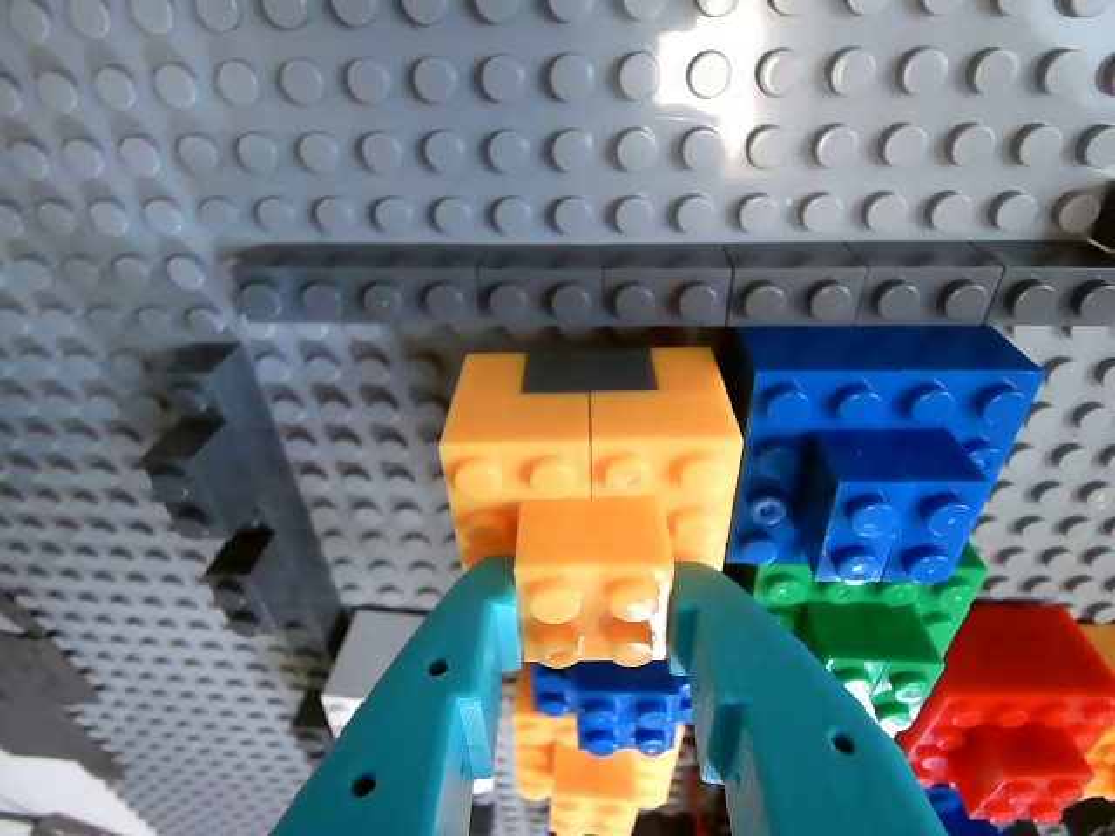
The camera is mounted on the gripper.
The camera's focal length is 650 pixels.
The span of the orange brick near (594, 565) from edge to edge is 17mm.
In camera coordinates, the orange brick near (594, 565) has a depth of 69mm.
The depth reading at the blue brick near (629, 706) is 99mm.
